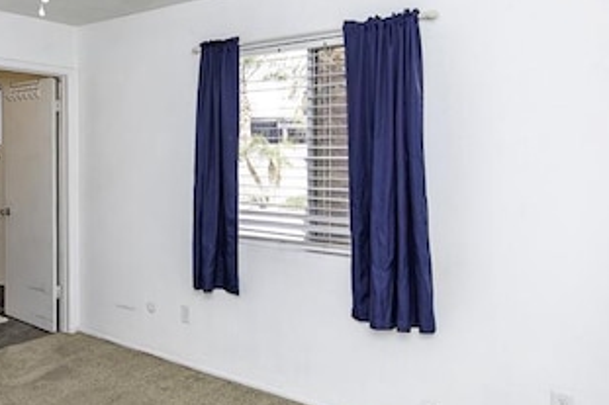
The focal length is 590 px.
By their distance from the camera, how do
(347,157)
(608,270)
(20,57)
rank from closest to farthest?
(608,270), (347,157), (20,57)

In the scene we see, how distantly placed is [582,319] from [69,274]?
3.40 meters

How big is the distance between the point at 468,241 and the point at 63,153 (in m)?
3.02

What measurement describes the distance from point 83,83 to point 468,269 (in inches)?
121

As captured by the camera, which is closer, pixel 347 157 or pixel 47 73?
pixel 347 157

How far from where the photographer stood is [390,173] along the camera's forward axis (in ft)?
9.75

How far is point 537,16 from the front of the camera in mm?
2774

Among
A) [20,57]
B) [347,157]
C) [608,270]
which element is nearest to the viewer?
[608,270]

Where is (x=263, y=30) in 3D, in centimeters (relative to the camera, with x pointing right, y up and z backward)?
(-26, 104, -349)

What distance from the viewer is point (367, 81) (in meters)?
3.04

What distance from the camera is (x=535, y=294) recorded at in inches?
114

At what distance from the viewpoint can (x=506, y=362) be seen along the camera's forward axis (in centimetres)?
296

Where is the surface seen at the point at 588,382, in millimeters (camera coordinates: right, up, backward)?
(1146, -739, -2802)

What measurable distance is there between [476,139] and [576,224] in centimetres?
54

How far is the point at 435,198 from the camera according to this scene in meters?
3.05

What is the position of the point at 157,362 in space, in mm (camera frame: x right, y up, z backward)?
(-1012, -1085, -3960)

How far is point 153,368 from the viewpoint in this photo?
3.86 m

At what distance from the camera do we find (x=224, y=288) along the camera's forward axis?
12.1ft

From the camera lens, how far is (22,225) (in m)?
4.65

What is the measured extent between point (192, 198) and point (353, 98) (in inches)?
52.6

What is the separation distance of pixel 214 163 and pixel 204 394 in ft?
4.54

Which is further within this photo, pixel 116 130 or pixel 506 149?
pixel 116 130

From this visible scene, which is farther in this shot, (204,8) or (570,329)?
(204,8)
